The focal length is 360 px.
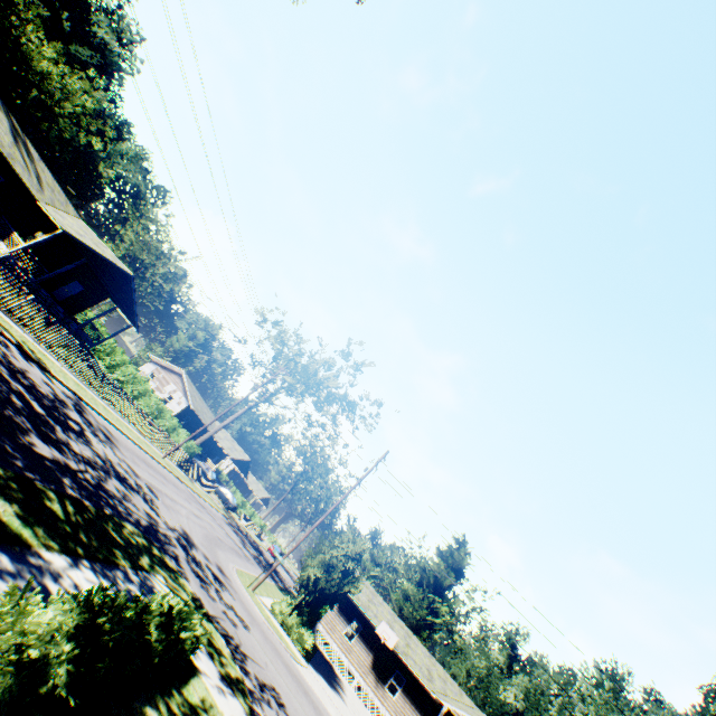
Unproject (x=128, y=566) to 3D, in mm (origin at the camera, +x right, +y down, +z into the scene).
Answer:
(-5489, 4981, 8547)

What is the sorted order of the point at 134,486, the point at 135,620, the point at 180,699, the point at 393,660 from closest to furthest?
the point at 135,620
the point at 180,699
the point at 134,486
the point at 393,660

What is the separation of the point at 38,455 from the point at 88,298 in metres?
31.4

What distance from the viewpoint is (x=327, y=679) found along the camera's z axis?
2255 centimetres

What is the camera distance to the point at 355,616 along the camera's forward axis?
3203cm

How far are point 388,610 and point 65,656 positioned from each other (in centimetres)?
3868

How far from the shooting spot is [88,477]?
1086 cm

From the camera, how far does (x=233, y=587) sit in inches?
684

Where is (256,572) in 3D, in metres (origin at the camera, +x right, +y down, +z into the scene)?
(-8.30, 17.57, 29.36)

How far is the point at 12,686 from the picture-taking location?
3529 millimetres

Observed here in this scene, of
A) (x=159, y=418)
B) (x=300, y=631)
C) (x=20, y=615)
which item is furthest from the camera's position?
(x=159, y=418)

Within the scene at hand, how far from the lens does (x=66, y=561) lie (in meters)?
6.49

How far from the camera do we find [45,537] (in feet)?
21.0

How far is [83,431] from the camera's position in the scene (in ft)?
45.2

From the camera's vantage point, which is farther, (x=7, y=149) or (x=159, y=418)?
(x=159, y=418)

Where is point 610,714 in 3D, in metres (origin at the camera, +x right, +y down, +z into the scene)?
(32.50, 45.91, 46.12)

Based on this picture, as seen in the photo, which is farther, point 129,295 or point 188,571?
point 129,295

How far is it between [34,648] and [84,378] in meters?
21.4

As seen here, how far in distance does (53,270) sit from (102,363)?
11.2 metres

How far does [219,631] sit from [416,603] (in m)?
38.4

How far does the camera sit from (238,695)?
29.2 ft

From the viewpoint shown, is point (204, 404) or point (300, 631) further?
point (204, 404)

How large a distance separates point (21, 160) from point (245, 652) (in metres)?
34.2
